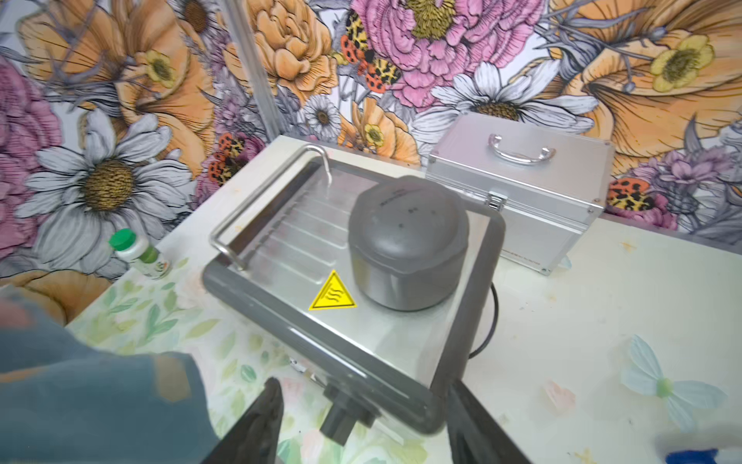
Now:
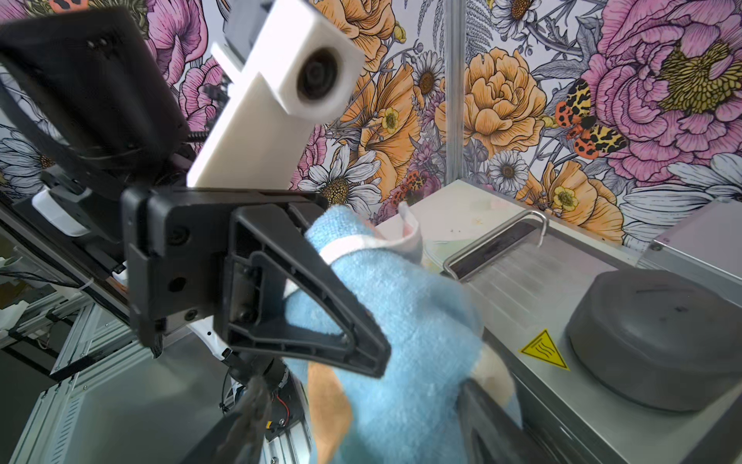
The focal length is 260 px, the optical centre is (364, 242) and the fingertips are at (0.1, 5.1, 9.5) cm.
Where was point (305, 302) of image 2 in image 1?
out of view
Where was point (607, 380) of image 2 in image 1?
[386, 303]
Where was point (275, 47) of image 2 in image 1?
out of view
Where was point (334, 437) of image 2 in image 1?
out of view
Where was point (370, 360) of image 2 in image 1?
out of view
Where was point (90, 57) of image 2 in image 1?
out of view
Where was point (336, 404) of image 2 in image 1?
out of view
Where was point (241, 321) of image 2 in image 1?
out of view
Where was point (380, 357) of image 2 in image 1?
out of view
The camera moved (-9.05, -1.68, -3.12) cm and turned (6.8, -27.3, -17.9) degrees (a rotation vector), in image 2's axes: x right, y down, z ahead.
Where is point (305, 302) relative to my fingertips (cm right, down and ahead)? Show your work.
In image 1: out of view, so can't triangulate
Depth by eye: about 11.8 cm
Right of the camera: about -2.7 cm
Down from the camera: about 2.5 cm
From the fingertips = (right, down, depth) - fingertips = (-2.7, 2.5, 11.8) - (0.1, 5.1, 9.5) = (-2.8, -2.6, 2.3) cm
Between the fingers? no
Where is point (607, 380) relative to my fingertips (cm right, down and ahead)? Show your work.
In image 1: (386, 303)
Lens distortion: small
Corrected for the turn = (386, 303) rotated by (-6.8, 27.3, 17.9) degrees = (497, 376)
Parallax in x = 497 - 607 = -110 px
Pixels from centre = 497 - 364 = 133 px
Depth = (focal length * move right - pixels from centre * move ahead) / parallax = (260 * (-9.05) - 133 * (-3.12)) / (-110) = (-2353 - (-414.96)) / (-110) = -1938.04 / (-110) = 17.6 cm
Right of the camera: about 16.6 cm
Down from the camera: about 8.7 cm
From the fingertips = (right, down, depth) - fingertips = (16.6, 8.7, 17.6) - (0.1, 5.1, 9.5) = (16.5, 3.6, 8.1) cm
Between the fingers? no
